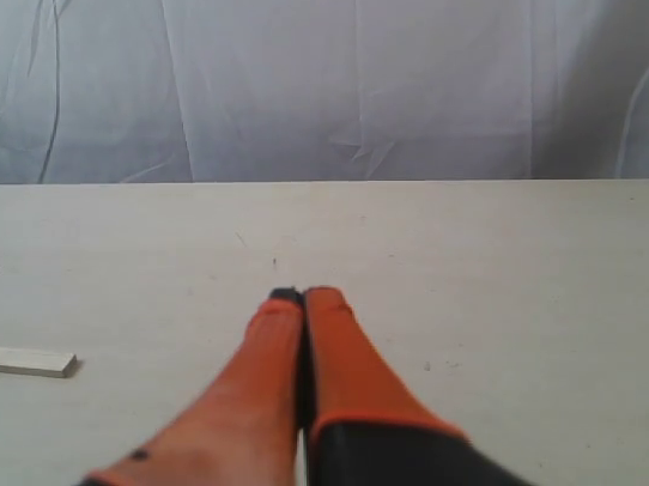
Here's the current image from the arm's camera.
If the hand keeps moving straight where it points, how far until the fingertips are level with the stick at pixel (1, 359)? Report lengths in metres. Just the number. 0.271
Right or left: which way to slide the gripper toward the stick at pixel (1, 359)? left
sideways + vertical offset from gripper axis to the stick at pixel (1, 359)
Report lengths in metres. 0.225 left, then 0.214 down
